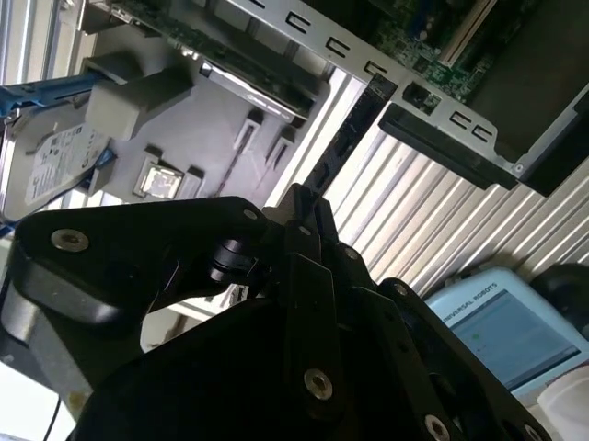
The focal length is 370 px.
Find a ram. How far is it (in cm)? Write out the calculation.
Pixel: (347, 138)
Edges: (311, 189), (386, 80)
Size in pixels = sqrt((386 - 311)^2 + (189 - 80)^2) = 132 px
True size ≈ 5.1 cm
Depth = focal length * true size / size in pixels = 370 * 5.1 / 132 = 14.3 cm
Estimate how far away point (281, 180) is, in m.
0.391
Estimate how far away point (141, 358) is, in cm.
6.2
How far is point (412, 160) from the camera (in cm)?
38.1
